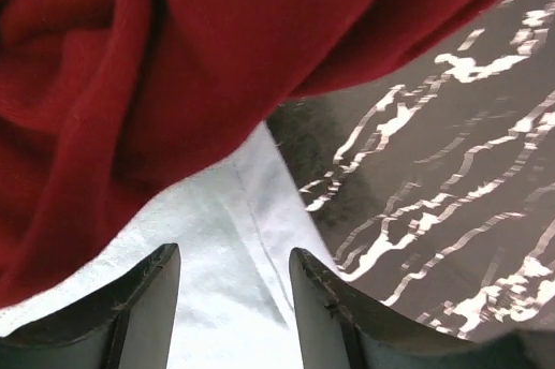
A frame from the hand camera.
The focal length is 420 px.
(1) If I'm looking through this camera, how far away is the cloth at [72, 79], in cm? Tell me briefly.
Solution: Depth: 8.3 centimeters.
(2) Where does the cloth at [72, 79] sit laterally compared with the fingertips, in cm? Tell me briefly.
Solution: Around 3.2 centimeters left.
